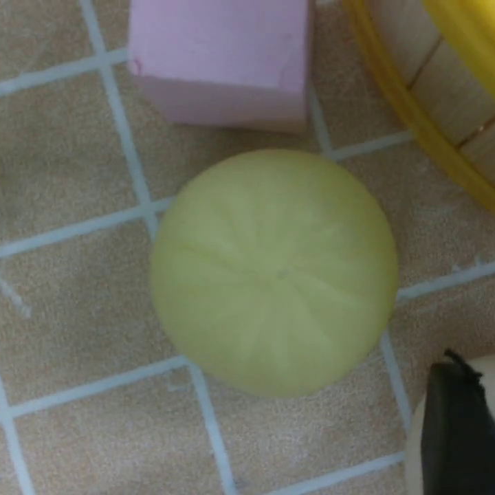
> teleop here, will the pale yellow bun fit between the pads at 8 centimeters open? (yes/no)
yes
